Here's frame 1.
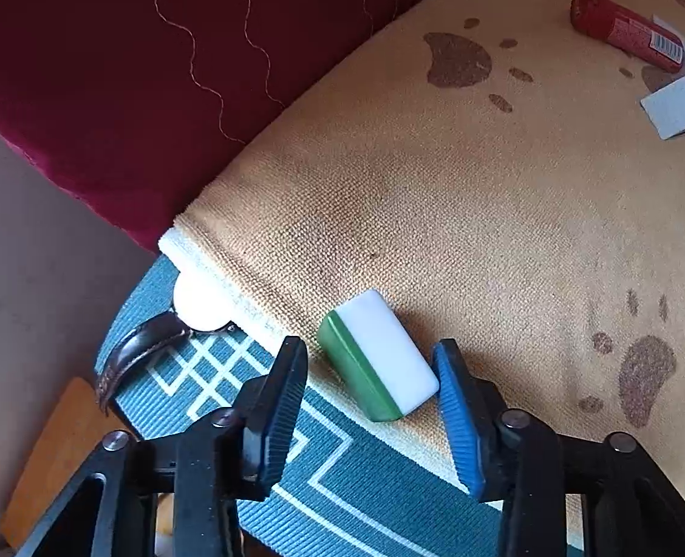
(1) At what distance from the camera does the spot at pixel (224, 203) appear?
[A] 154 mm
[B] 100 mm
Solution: [A]
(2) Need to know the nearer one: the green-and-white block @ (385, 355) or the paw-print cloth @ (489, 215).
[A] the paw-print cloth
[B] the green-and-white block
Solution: [B]
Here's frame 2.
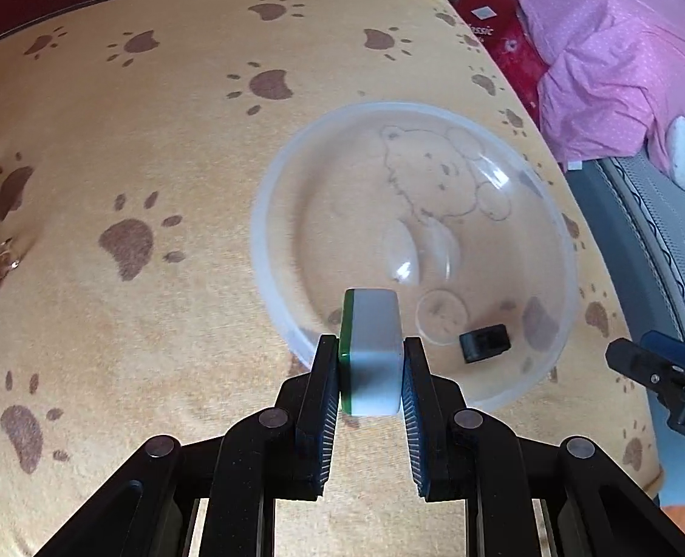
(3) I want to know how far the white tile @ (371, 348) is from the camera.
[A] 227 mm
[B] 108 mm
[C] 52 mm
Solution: [B]
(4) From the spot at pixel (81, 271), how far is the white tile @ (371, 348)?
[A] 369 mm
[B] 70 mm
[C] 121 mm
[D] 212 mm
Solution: [D]
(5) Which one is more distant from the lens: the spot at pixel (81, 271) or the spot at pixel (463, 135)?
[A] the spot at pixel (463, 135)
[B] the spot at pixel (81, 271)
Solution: [A]
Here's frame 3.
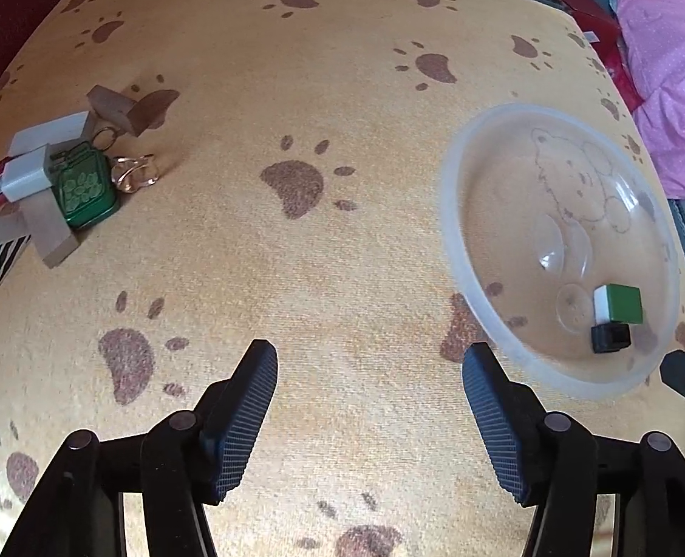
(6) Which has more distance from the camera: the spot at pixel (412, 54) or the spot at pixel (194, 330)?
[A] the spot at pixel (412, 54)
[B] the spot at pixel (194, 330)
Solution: [A]
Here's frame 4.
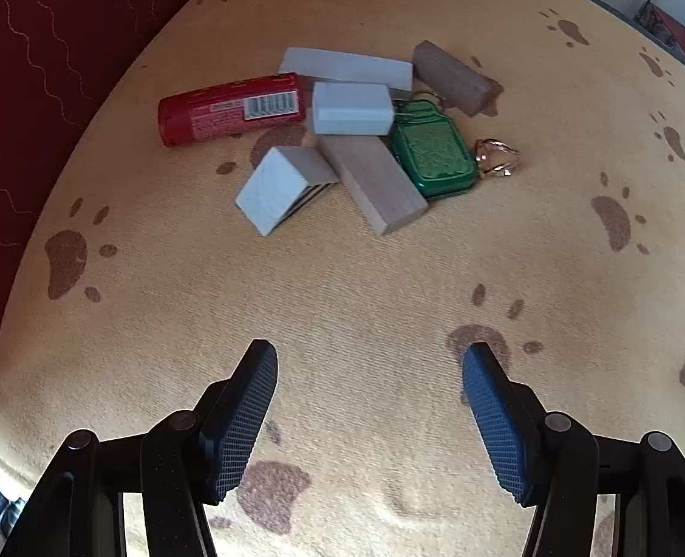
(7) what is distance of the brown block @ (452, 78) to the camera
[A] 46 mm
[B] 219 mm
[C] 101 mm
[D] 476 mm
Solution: [B]
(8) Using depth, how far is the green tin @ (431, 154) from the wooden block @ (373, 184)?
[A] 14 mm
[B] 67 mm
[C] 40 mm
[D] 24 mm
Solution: [C]
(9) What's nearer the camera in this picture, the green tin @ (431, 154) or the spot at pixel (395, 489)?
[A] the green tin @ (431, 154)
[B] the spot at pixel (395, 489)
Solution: [B]
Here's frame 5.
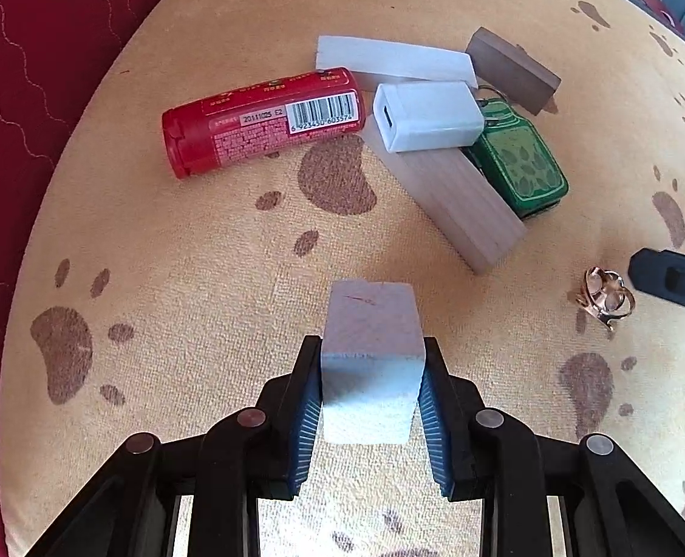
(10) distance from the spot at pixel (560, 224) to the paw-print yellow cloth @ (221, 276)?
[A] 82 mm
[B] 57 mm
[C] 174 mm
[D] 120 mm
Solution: [C]
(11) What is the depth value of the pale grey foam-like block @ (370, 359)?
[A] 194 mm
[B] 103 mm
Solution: [B]
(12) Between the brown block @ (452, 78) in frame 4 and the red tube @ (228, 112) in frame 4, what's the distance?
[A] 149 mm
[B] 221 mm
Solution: [A]
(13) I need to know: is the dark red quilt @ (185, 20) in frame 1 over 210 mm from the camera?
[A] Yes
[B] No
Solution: [B]
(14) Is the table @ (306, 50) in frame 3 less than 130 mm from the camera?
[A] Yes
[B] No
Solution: [B]
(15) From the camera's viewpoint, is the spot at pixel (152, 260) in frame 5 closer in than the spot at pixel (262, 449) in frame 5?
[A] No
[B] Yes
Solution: [A]
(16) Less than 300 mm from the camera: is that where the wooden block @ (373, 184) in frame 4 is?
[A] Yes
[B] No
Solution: [A]
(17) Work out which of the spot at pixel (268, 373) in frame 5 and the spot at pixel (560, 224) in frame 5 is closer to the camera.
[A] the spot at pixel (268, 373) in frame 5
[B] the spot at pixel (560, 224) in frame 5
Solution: [A]
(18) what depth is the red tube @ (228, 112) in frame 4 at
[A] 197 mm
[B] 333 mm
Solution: [A]
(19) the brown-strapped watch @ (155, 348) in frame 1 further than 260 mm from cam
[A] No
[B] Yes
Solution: [A]
